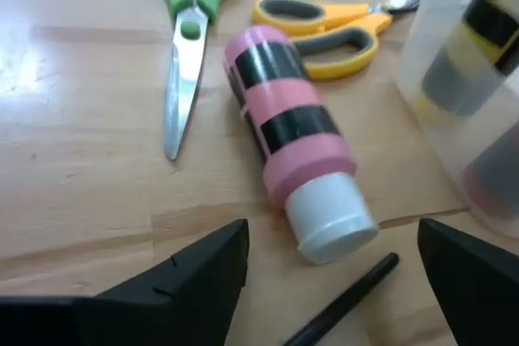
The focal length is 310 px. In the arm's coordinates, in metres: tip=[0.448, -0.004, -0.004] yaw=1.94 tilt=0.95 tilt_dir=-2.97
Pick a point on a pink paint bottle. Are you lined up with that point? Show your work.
Pink paint bottle: pixel (309, 163)
Going straight down, the gripper lands at: (336, 230)
Gap right in the picture ≈ -0.013 m
Gap up in the picture ≈ 0.016 m
Picture right, in the arm's axes = (cos(yaw), sin(yaw)) = (cos(1.94), sin(1.94)) = (-0.361, 0.933)
Picture up, in the arm's axes = (-sin(yaw), cos(yaw)) = (-0.933, -0.361)
Move = gap right * picture right + gap up * picture up = -0.013 * (-0.361, 0.933) + 0.016 * (-0.933, -0.361) = (-0.010, -0.018) m
Goal = tip + move = (0.448, -0.004) + (-0.010, -0.018) = (0.438, -0.022) m
Length of the move = sqrt((-0.010)^2 + (-0.018)^2) = 0.021 m
Lined up (within 0.02 m)? 0.021 >= 0.02, so no
